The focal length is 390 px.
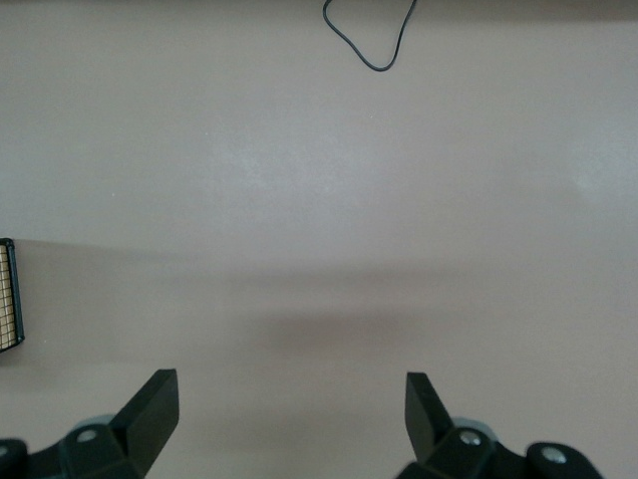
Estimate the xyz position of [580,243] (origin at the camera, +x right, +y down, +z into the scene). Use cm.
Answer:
(40.5, 0.6, 59.4)

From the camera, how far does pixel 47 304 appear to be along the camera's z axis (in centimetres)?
57.8

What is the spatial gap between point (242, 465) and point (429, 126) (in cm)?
59.5

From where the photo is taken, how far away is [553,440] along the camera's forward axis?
61.3 cm

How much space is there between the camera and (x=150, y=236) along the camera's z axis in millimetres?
575

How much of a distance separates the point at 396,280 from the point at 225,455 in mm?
381

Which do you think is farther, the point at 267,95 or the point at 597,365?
the point at 597,365

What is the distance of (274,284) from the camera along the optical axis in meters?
0.584

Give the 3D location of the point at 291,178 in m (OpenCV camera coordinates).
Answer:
(-0.041, -0.090, 0.575)

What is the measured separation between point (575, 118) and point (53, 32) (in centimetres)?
77.5

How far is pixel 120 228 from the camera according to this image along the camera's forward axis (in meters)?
0.573

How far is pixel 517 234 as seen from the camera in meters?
0.590

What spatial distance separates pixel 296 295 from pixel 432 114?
338 mm

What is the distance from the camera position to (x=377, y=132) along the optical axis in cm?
57.4

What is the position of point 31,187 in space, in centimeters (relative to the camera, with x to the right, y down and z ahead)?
(-42.1, -7.6, 56.5)

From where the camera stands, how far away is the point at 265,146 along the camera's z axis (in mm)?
570

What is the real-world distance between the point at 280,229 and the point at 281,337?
0.540ft

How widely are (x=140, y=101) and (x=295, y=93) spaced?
224mm

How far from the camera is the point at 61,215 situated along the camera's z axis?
1.868ft

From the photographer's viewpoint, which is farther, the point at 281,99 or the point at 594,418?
the point at 594,418
